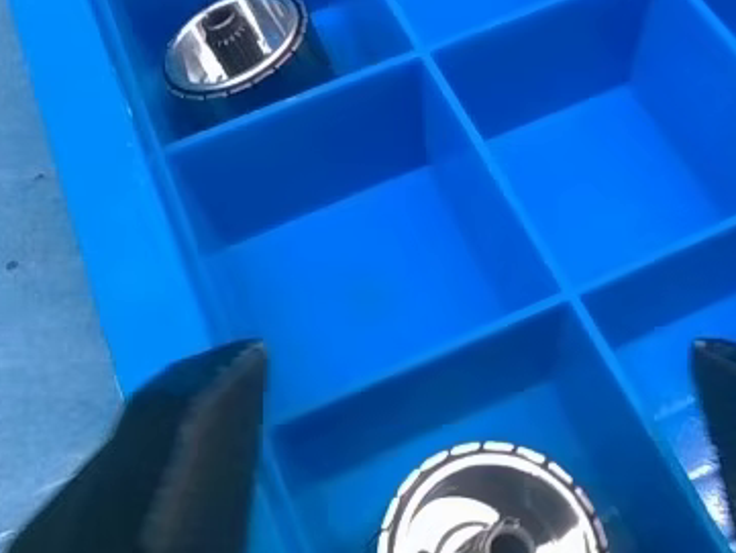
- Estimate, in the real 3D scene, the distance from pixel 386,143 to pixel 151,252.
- approx. 6.2 cm
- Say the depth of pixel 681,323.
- approx. 14.9 cm
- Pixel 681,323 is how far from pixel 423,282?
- approx. 5.0 cm
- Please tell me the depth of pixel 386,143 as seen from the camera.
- approx. 16.2 cm
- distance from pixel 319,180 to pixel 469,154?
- approx. 3.5 cm
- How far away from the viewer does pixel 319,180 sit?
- approx. 16.3 cm
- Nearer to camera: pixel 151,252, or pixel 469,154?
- pixel 151,252
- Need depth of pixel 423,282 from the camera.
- approx. 15.9 cm
